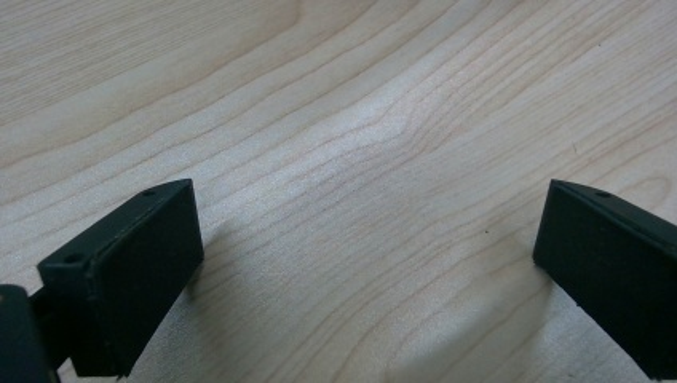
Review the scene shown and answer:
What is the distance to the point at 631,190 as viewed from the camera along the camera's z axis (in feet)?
0.502

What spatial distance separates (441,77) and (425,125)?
0.101 feet

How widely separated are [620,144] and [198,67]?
0.208 meters

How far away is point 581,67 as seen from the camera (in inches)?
7.09

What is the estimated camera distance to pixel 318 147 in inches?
6.26

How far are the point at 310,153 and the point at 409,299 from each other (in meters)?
0.075

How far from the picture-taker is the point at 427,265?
0.461ft

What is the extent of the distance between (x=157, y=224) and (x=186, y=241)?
0.015 meters

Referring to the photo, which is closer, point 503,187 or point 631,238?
point 631,238

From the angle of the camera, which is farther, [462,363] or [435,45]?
[435,45]

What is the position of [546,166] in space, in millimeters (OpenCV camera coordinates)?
(95, -11, 158)

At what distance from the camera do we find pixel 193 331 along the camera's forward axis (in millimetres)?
129

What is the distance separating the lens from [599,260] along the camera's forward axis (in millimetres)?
84

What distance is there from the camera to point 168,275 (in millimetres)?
85

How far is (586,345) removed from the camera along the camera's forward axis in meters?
0.130

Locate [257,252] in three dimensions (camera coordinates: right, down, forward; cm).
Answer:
(-3.3, 2.5, 14.1)

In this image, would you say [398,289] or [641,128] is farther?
[641,128]
